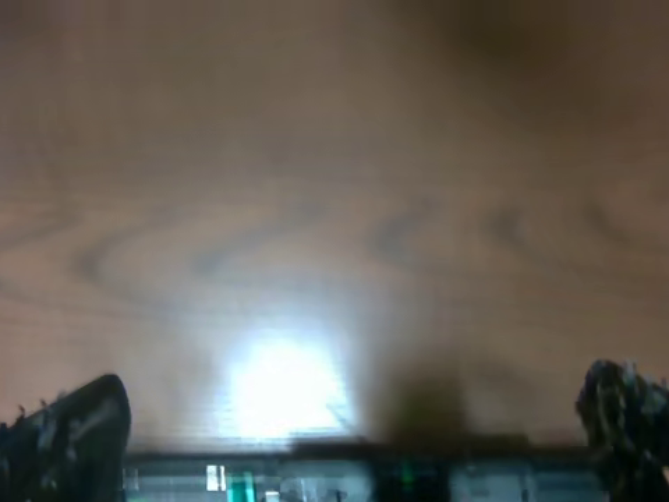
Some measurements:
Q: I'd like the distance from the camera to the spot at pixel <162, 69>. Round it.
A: 35 cm from the camera.
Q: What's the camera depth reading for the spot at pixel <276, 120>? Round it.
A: It's about 35 cm away.
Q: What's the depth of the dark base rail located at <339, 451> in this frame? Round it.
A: Maybe 38 cm.
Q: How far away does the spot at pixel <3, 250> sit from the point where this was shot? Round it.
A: The camera is 37 cm from the spot at pixel <3, 250>.
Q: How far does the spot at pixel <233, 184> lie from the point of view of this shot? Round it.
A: Depth: 36 cm.
